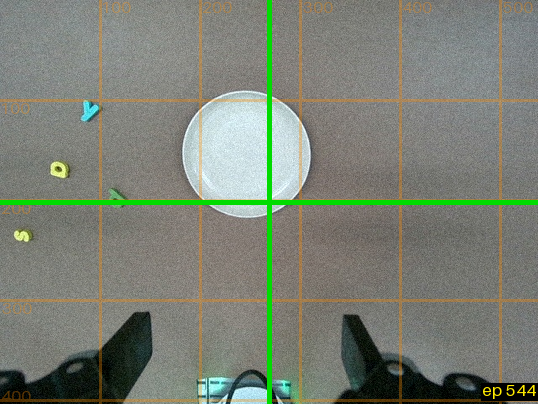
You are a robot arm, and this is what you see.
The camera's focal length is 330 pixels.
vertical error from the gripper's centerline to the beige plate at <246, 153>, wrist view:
Up by 10 cm.
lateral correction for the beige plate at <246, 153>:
Left.
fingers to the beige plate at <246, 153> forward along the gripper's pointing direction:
37 cm.
